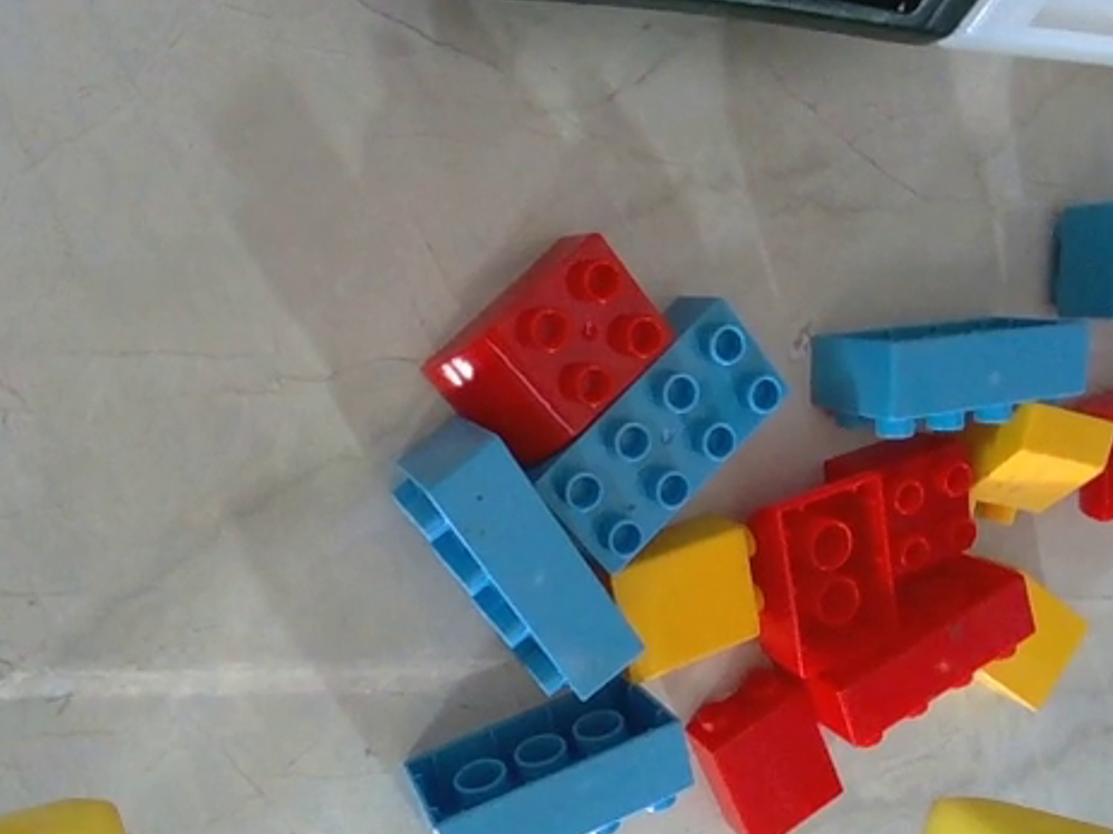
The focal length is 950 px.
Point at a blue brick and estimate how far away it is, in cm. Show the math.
Position in the image: (546, 779)
Edge pixels: (433, 830), (682, 727)
Size in the image = sqrt((682 - 433)^2 + (830 - 727)^2) = 269 px
Actual size: about 6.3 cm
Depth = focal length * actual size / size in the image = 950 * 6.3 / 269 = 22.2 cm
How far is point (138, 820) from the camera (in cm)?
21.8
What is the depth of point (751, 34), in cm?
22.9
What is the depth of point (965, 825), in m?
0.08
